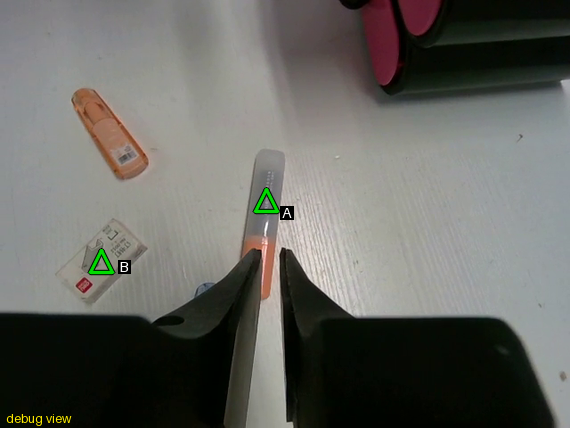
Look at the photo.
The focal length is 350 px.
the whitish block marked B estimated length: 55 millimetres
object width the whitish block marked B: 34 millimetres
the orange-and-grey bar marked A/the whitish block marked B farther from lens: the orange-and-grey bar
